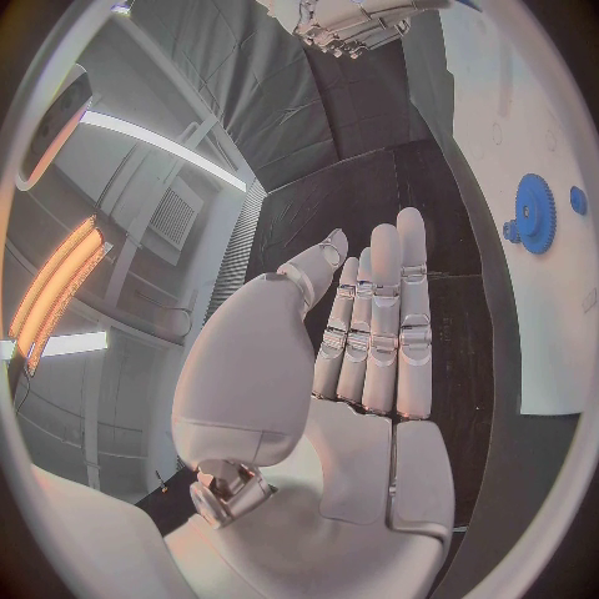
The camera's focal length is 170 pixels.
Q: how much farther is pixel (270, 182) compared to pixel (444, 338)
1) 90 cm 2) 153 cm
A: 1) 90 cm
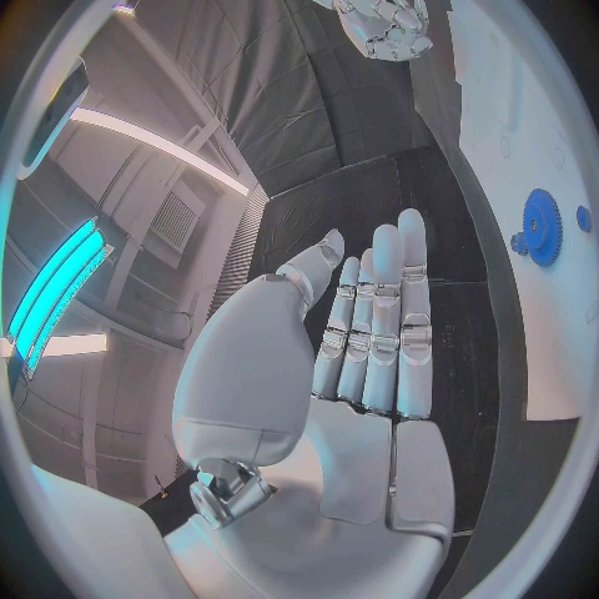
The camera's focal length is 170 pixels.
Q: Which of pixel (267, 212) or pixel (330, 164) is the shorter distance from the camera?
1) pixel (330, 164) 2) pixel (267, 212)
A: 1) pixel (330, 164)
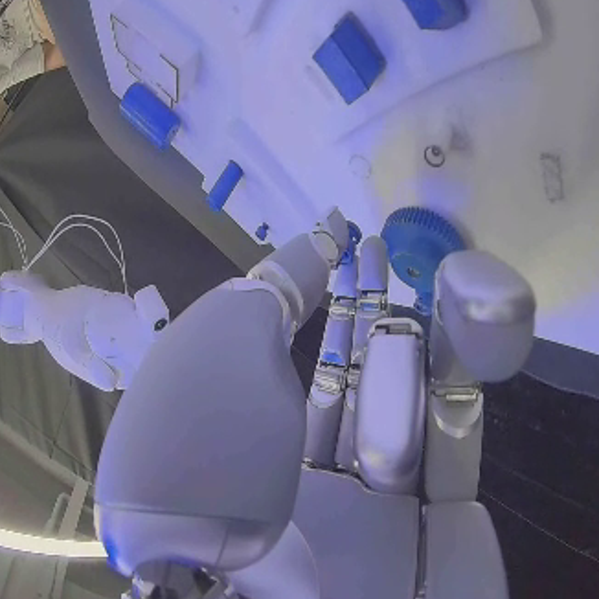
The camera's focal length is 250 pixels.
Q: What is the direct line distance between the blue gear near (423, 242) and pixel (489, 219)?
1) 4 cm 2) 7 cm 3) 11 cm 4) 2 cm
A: 1) 4 cm
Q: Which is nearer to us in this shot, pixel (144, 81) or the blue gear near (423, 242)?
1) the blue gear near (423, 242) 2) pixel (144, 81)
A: 1) the blue gear near (423, 242)
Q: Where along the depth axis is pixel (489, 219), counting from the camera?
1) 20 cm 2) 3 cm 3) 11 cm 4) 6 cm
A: 3) 11 cm
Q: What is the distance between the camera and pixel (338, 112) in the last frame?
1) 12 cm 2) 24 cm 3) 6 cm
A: 1) 12 cm
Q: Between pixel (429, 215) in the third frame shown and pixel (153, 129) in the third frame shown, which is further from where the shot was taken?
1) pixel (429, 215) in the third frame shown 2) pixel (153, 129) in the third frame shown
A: 2) pixel (153, 129) in the third frame shown
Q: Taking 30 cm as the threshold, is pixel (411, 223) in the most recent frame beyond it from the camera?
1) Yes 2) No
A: 2) No
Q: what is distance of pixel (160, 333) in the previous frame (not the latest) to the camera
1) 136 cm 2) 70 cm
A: 1) 136 cm
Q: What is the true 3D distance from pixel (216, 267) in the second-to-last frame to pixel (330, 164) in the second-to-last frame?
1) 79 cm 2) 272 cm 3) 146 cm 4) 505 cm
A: 3) 146 cm
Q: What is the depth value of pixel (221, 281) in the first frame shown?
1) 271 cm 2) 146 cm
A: 2) 146 cm
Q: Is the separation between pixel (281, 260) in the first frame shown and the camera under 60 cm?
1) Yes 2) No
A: 2) No
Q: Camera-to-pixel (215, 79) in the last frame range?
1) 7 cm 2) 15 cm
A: 2) 15 cm
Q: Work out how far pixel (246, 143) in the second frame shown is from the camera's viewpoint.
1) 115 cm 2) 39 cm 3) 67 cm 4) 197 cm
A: 1) 115 cm
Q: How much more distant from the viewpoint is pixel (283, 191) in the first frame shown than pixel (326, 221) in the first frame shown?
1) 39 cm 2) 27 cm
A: 1) 39 cm
